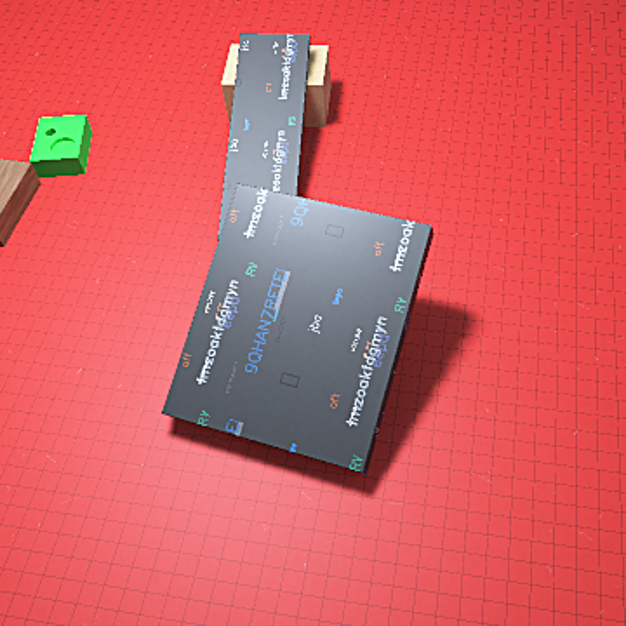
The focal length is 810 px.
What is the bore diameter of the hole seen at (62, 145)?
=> approximately 23 mm
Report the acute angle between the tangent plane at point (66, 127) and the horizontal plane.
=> approximately 0 deg
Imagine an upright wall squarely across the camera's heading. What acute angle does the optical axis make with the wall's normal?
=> approximately 54 deg
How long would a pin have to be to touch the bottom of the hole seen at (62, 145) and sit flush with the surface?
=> approximately 4 mm
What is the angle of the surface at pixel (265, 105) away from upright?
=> approximately 72 deg
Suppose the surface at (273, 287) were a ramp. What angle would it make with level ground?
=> approximately 23 deg
